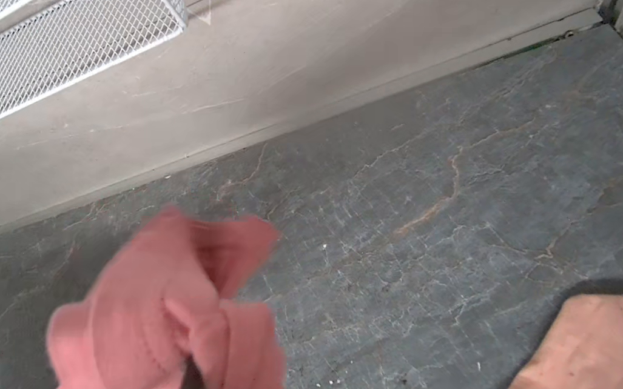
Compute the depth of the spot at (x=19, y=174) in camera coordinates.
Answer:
roughly 571 millimetres
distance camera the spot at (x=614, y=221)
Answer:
roughly 458 millimetres
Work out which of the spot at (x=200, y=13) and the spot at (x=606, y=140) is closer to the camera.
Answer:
the spot at (x=200, y=13)
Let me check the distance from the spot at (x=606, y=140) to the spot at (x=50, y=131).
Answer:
roughly 661 millimetres
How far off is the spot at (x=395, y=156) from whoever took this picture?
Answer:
roughly 533 millimetres
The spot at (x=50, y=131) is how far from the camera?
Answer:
roughly 509 millimetres
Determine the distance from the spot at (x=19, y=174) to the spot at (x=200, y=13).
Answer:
roughly 409 millimetres
